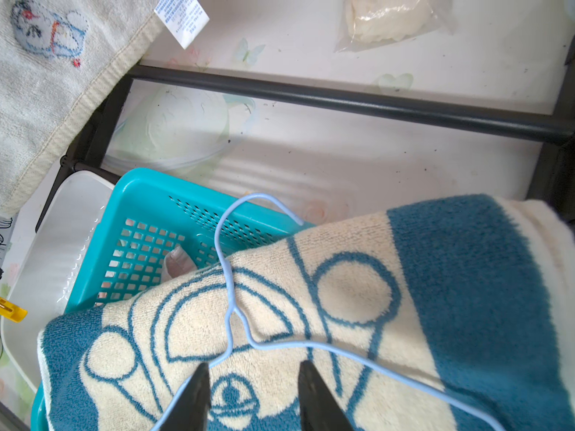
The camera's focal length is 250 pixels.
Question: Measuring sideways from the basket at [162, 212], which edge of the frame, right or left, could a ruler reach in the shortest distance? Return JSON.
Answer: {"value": "left"}

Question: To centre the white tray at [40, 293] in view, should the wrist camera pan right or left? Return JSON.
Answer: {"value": "left"}

